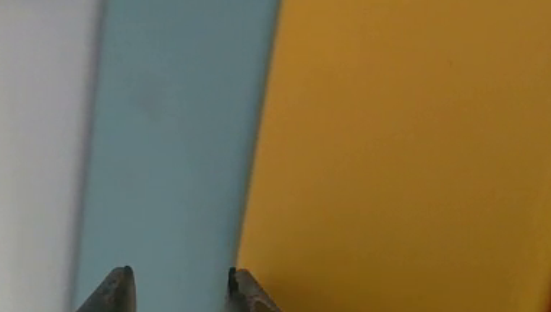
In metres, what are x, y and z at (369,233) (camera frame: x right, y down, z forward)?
(0.018, 0.016, 0.126)

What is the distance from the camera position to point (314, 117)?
13.3 centimetres

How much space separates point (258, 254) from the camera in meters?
0.142

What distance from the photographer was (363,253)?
12.7 centimetres

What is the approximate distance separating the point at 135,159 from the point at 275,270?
57mm

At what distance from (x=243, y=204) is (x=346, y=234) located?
28 millimetres

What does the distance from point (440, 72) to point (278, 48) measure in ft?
0.116

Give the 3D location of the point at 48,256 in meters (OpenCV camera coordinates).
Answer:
(-0.076, 0.034, 0.198)

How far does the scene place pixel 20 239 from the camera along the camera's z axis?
18.9 centimetres

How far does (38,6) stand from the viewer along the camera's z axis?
0.177 meters

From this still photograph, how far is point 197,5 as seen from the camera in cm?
15.3

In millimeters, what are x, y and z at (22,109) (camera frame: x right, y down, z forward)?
(-76, -14, 180)

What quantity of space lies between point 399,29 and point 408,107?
1.5 cm

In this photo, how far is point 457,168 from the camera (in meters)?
0.117

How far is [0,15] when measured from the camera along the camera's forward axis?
0.555 ft

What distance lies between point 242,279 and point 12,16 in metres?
0.104

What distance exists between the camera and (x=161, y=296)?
0.546ft
